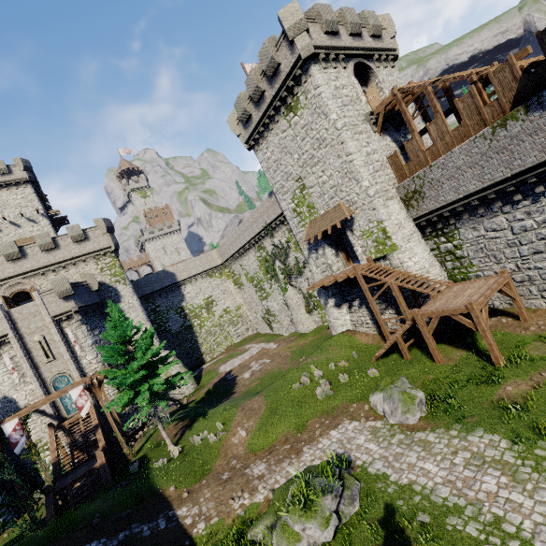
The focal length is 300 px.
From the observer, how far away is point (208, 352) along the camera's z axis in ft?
151

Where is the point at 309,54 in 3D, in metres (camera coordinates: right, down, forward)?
(2.43, -14.08, 19.66)

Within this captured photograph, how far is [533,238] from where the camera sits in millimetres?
14802

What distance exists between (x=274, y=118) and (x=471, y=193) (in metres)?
15.9

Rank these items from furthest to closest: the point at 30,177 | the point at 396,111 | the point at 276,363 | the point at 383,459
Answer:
the point at 30,177
the point at 276,363
the point at 396,111
the point at 383,459

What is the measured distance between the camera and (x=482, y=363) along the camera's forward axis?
14204mm

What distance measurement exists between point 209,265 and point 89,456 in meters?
31.6

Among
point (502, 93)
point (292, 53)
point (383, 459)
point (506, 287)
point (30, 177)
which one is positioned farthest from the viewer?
point (30, 177)

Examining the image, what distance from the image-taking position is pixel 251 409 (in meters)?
20.6

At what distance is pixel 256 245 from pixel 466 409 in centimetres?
3126

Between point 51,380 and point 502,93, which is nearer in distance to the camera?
point 502,93

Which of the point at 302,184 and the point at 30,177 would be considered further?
the point at 30,177

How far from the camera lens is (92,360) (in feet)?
99.0

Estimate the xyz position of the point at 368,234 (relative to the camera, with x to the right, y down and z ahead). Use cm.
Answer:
(691, -275, 2135)

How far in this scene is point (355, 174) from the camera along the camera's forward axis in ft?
66.9

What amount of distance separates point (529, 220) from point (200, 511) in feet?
68.9

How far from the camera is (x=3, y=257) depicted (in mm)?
31484

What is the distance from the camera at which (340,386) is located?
1899 cm

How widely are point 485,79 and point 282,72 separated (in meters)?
12.6

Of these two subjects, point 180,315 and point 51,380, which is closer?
point 51,380

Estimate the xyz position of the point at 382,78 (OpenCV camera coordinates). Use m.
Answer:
(8.50, -14.97, 23.19)

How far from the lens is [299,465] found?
45.6 feet

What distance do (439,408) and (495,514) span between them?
530cm
